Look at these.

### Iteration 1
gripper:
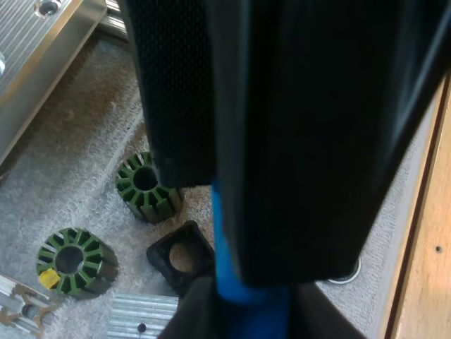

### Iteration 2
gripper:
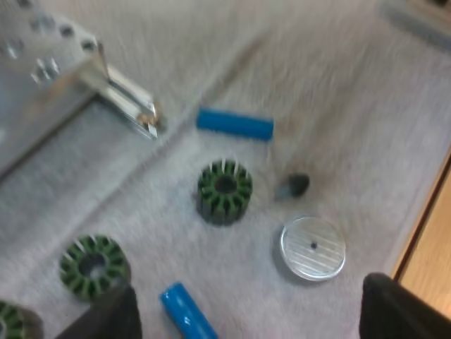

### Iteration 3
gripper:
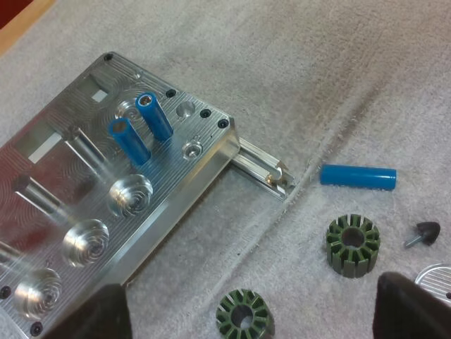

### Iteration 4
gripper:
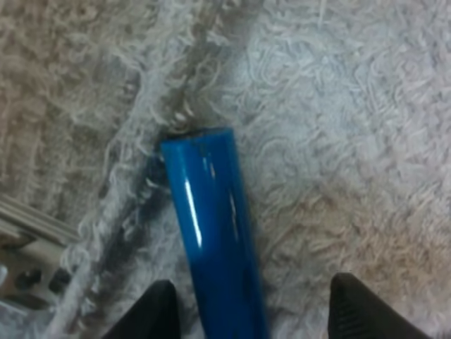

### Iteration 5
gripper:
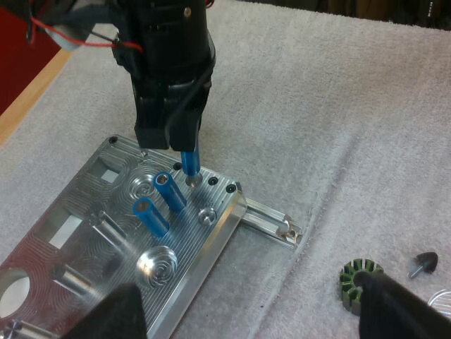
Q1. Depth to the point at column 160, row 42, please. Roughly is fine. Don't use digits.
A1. Two hundred eighty-seven millimetres

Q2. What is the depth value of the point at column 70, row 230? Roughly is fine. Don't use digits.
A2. Four hundred fifty-nine millimetres

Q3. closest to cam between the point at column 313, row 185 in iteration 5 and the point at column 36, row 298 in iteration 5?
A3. The point at column 36, row 298 in iteration 5

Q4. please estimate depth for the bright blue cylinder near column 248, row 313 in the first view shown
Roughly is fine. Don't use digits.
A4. Eighty-one millimetres

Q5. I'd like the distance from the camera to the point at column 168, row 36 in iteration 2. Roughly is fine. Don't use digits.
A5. Four hundred fourteen millimetres

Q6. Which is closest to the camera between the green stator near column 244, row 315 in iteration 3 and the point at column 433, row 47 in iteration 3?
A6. The green stator near column 244, row 315 in iteration 3

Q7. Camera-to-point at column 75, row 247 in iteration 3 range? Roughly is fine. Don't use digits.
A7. Three hundred fifty-five millimetres

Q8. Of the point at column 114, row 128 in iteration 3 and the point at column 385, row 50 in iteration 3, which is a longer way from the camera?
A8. The point at column 385, row 50 in iteration 3

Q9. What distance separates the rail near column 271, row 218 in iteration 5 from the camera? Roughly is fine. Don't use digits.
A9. Four hundred forty-two millimetres

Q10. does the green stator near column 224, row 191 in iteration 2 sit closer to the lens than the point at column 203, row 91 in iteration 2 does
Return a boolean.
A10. True

